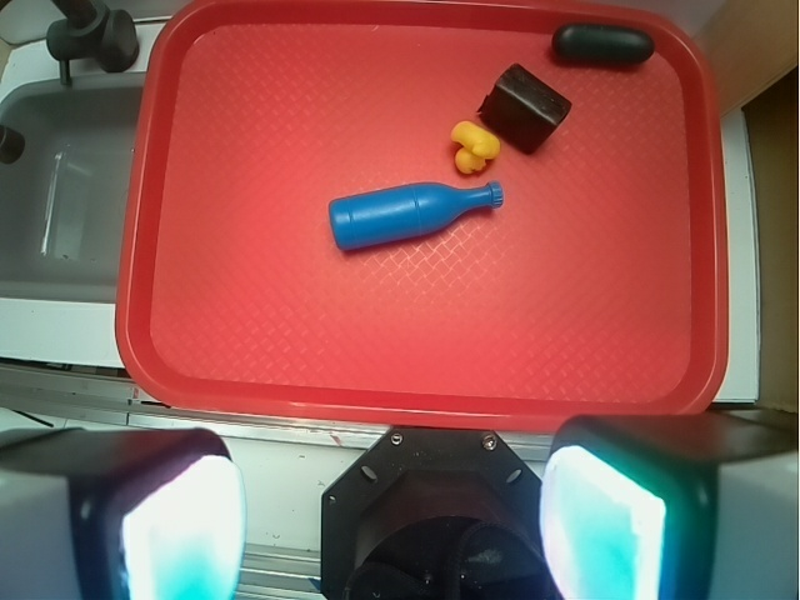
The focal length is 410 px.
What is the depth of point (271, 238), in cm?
31.7
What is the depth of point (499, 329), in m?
0.30
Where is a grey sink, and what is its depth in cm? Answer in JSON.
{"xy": [61, 213], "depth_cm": 34.9}
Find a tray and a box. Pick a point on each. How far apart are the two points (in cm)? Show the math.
Tray: at (413, 338), depth ~ 30.6 cm
Box: at (528, 108), depth ~ 28.3 cm
Gap across the image ~ 18.1 cm
Depth gap = 30.6 - 28.3 = 2.3 cm
Total distance = sqrt(gap across the image**2 + depth gap**2) = sqrt(18.1**2 + 2.3**2) = 18.2 cm
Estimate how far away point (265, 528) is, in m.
0.31
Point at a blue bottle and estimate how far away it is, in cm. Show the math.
Pixel: (410, 213)
Edge pixels: (331, 227), (502, 191)
Apparent size = sqrt((502 - 331)**2 + (227 - 191)**2) = 175 px
Physical size ~ 12.6 cm
Distance = focal length * physical size / apparent size = 410 * 12.6 / 175 = 29.5 cm
